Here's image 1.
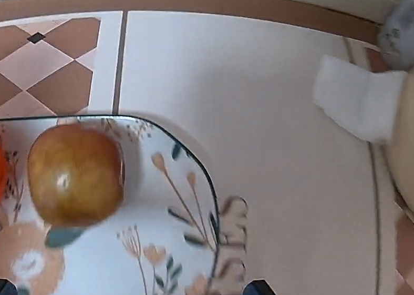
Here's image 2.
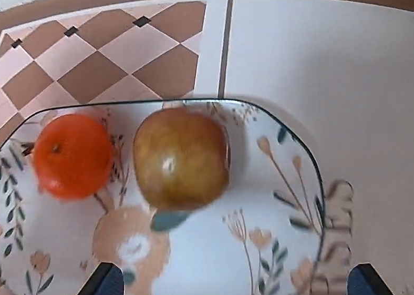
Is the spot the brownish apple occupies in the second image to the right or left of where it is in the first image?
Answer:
right
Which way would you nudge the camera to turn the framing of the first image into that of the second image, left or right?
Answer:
left
